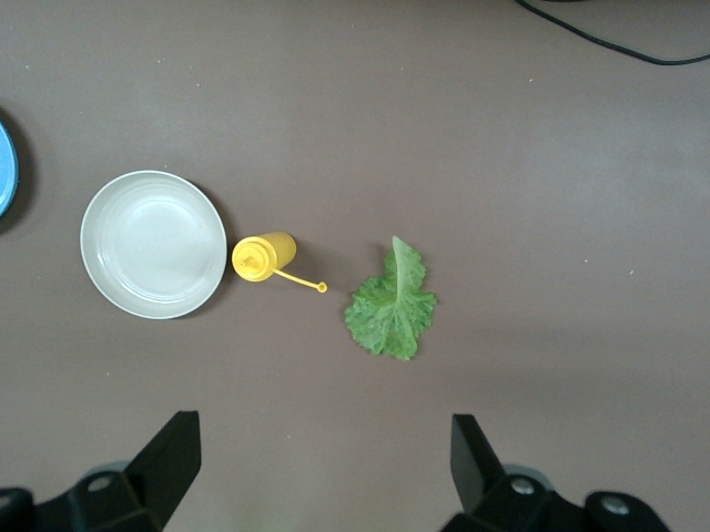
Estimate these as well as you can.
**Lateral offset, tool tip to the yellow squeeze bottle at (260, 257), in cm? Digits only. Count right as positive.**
-8.7

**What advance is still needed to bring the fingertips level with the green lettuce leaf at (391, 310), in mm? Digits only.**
408

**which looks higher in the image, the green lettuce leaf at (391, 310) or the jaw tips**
the green lettuce leaf at (391, 310)

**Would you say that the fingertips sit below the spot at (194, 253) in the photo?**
yes

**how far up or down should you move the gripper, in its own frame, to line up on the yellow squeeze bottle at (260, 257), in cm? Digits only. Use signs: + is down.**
-3.8

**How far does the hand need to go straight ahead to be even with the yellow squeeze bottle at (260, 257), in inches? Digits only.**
11.2

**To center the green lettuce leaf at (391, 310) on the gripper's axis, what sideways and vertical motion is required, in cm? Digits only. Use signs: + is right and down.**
5.9, 4.5

